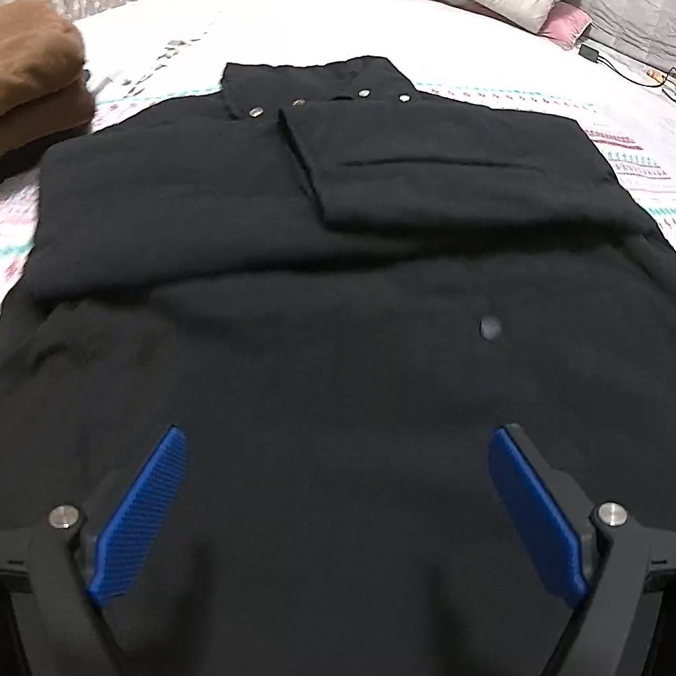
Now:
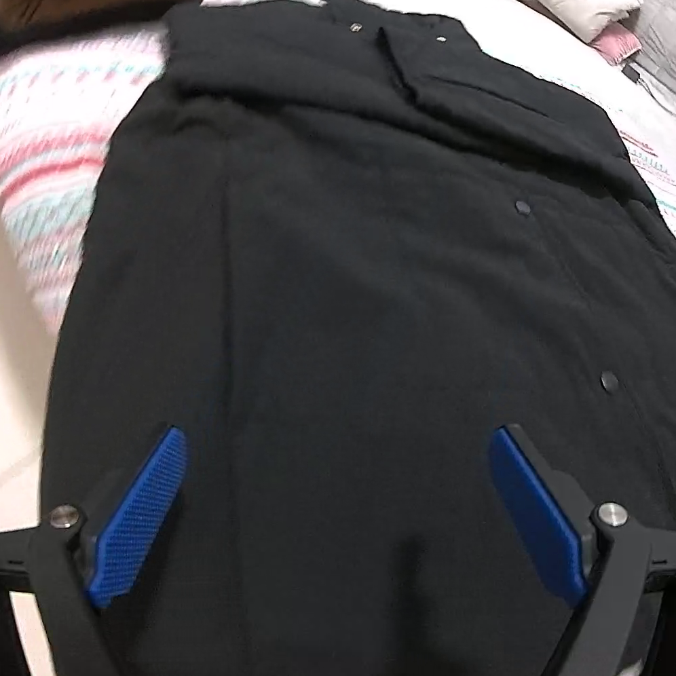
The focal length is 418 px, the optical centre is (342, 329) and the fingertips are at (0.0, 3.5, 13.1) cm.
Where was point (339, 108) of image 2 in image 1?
[221, 270]
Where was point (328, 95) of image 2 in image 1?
[207, 249]
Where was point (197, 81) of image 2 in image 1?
[45, 289]
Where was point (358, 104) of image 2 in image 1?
[246, 249]
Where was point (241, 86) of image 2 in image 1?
[93, 282]
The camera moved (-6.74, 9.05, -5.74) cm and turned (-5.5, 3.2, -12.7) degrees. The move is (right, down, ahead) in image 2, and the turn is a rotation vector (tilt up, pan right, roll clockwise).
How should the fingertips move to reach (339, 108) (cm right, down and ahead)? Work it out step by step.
In image 1: (221, 270)
Lens distortion: large, but it has little effect on this depth
Without the rotation = (221, 270) rotated by (5.5, -3.2, 12.7) degrees = (214, 198)
Parallax in x = 214 − 339 = -125 px
Pixels from centre = 214 − 342 = -128 px
Depth = (focal length × move right − pixels from centre × move ahead) ÷ parallax = (418 × (-6.74) − (-128) × (-5.74)) ÷ (-125) = (-2817.32 − 734.72) ÷ (-125) = -3552.04 ÷ (-125) = 28.4 cm
Right of the camera ≈ -0.2 cm
Down from the camera ≈ -16.6 cm
Offset = (right, down, depth) − fingertips = (-0.2, -16.6, 28.4) − (0.0, 3.5, 13.1) = (-0.2, -20.1, 15.3) cm
Would the fingertips close on that exact spot? no
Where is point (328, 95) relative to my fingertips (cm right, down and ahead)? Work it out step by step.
In image 1: (207, 249)
Lens distortion: large, but it has little effect on this depth
Without the rotation = (207, 249) rotated by (5.5, -3.2, 12.7) degrees = (203, 173)
Parallax in x = 203 − 328 = -125 px
Pixels from centre = 203 − 342 = -139 px
Depth = (focal length × move right − pixels from centre × move ahead) ÷ parallax = (418 × (-6.74) − (-139) × (-5.74)) ÷ (-125) = (-2817.32 − 797.86) ÷ (-125) = -3615.18 ÷ (-125) = 28.9 cm
Right of the camera ≈ -1.0 cm
Down from the camera ≈ -18.2 cm
Offset = (right, down, depth) − fingertips = (-1.0, -18.2, 28.9) − (0.0, 3.5, 13.1) = (-1.0, -21.7, 15.8) cm
Would the fingertips close on that exact spot? no
